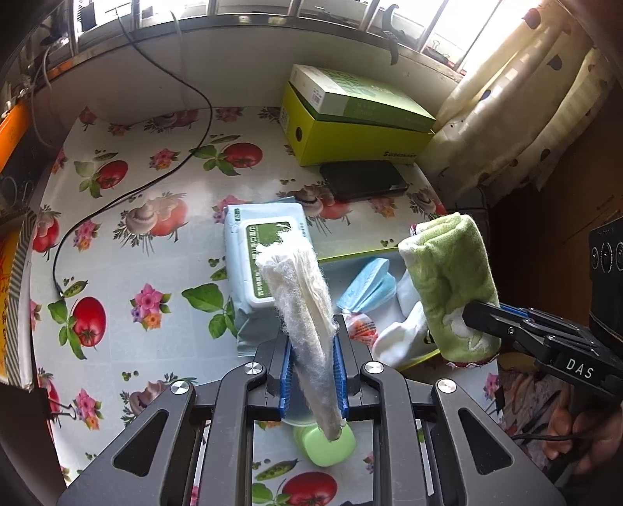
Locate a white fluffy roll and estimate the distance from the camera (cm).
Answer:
[300, 304], 9.1 cm

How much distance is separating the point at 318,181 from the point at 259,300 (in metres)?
0.242

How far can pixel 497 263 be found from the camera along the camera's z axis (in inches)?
30.15

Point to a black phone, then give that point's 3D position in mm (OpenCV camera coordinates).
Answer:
(364, 181), at (94, -137, 389)

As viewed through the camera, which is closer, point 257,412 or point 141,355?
point 257,412

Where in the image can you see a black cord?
(168,174)

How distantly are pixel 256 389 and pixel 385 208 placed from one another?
1.222 ft

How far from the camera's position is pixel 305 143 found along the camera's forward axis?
34.4cm

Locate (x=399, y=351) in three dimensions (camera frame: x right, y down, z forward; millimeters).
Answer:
(97, 97, 232)

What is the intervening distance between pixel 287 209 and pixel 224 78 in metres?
0.323

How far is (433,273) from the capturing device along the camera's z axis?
0.459ft

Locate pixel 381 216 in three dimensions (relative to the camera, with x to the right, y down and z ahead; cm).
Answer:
(11.7, -7.3, 37.7)

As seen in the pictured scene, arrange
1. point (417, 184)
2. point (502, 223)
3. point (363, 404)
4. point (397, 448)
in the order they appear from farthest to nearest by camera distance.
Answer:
point (502, 223) > point (417, 184) > point (363, 404) > point (397, 448)

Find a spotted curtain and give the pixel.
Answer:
(526, 109)

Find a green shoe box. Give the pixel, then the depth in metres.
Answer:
(351,136), 0.347 metres

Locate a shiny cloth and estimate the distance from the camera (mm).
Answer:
[156, 273], 257 mm

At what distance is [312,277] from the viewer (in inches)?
3.95

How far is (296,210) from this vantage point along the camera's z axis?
0.269 metres

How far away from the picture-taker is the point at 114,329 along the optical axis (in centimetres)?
21.3

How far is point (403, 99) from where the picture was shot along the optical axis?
0.351 m

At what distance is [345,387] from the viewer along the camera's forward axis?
72mm

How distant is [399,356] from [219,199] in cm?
31.1

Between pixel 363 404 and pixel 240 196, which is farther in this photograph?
pixel 240 196
